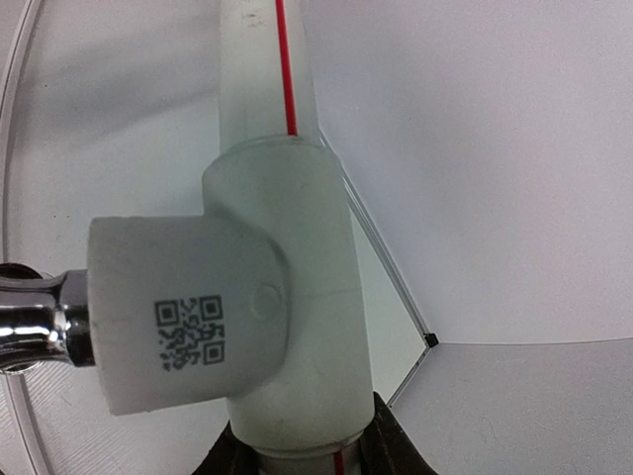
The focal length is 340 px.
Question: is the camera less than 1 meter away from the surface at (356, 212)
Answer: Yes

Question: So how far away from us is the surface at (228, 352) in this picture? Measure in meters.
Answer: Around 0.053 meters.

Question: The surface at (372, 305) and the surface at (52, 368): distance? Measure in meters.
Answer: Around 0.533 meters.

